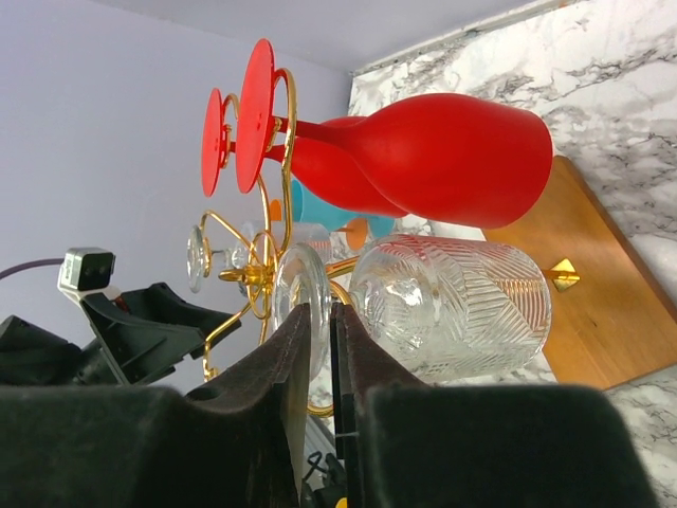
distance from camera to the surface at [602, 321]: 36.6 cm
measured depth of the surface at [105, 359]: 41.0 cm
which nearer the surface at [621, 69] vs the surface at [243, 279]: the surface at [243, 279]
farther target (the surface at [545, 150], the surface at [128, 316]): the surface at [128, 316]
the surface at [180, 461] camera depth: 4.1 cm
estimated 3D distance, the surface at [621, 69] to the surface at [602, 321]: 23.4 cm
